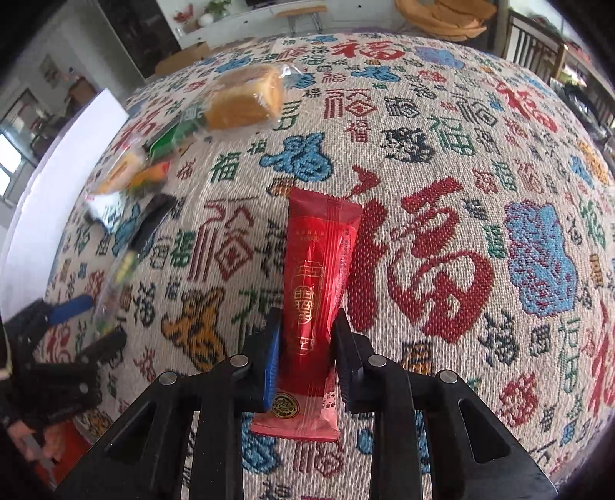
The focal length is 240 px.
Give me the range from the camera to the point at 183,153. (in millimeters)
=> Estimated at 227 millimeters.
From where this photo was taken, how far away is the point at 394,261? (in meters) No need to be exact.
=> It's roughly 0.14 meters from the lens.
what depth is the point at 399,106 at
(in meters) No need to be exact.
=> That's 0.20 meters.
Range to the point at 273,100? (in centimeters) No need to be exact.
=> Maybe 20 centimeters.
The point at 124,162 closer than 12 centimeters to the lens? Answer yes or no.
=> no
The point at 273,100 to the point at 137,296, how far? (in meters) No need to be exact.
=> 0.22 meters
